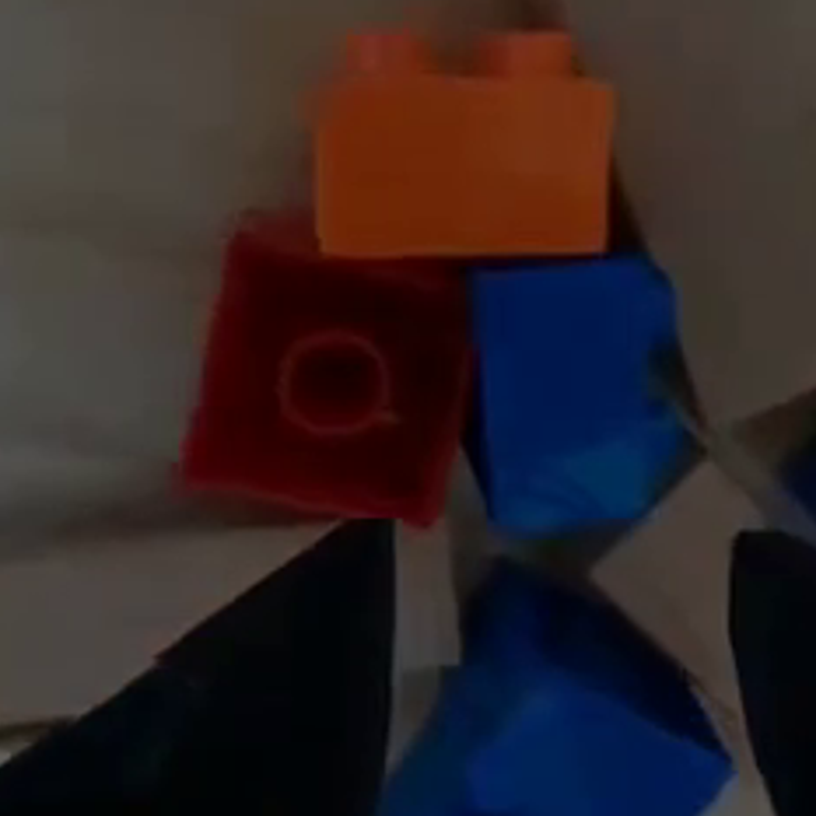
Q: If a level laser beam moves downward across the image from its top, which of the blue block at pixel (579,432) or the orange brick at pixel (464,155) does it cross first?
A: the orange brick
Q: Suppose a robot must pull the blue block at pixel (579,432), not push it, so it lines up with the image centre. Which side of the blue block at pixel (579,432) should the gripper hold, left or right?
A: left
